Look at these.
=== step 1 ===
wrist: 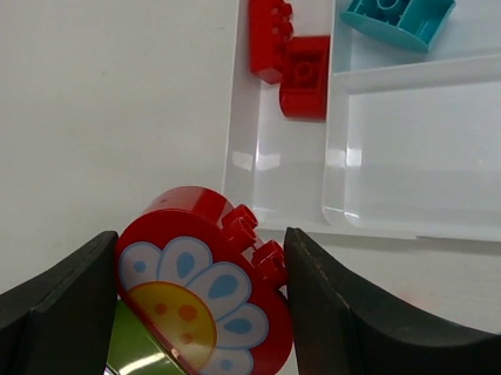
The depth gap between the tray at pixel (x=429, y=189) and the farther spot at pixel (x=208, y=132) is 10.0 cm.
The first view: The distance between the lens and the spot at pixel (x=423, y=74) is 29.3 cm.
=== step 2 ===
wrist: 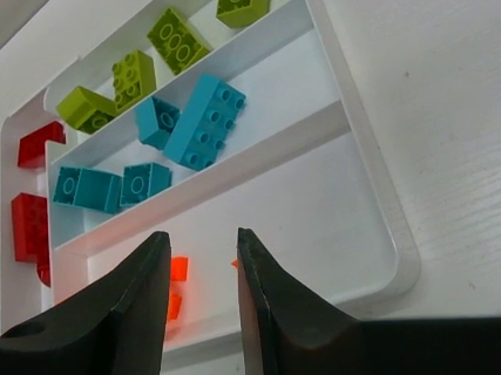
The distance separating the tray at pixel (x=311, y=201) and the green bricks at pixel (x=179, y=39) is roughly 17.2 cm.
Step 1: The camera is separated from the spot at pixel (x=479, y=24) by 29.7 cm.
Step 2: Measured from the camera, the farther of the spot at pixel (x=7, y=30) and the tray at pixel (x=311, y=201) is the spot at pixel (x=7, y=30).
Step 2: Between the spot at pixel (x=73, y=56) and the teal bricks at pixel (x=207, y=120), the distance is 25.8 cm.
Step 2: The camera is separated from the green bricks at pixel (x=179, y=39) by 35.8 cm.
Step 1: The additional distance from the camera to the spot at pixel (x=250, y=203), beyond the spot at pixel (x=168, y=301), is 22.6 cm.
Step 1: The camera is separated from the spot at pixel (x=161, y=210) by 13.2 cm.
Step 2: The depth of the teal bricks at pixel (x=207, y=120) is 30.9 cm.
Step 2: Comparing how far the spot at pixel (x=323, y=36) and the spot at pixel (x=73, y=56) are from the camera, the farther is the spot at pixel (x=73, y=56).
